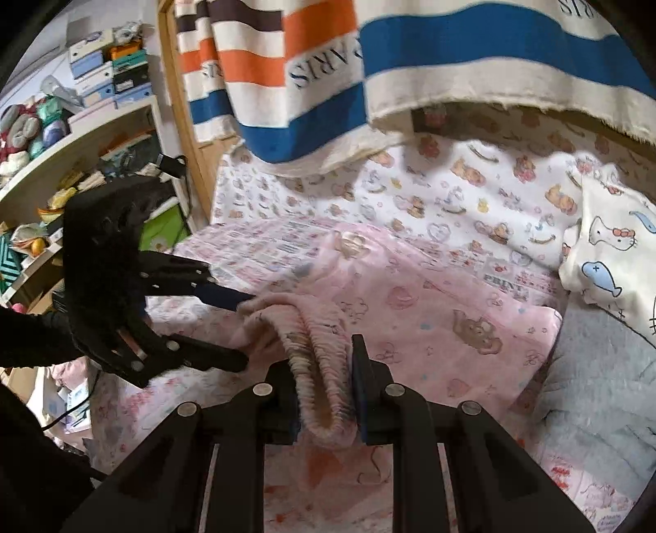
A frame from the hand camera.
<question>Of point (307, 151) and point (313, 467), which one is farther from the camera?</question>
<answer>point (307, 151)</answer>
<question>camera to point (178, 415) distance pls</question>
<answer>5.9cm</answer>
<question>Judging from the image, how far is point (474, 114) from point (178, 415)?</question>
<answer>45.7cm</answer>
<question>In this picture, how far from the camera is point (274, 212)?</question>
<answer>60.6cm</answer>
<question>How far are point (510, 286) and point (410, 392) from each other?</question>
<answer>24.5cm</answer>
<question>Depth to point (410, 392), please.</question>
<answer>7.8cm</answer>
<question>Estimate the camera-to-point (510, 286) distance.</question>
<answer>23.8cm</answer>
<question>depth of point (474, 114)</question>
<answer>28.1cm</answer>
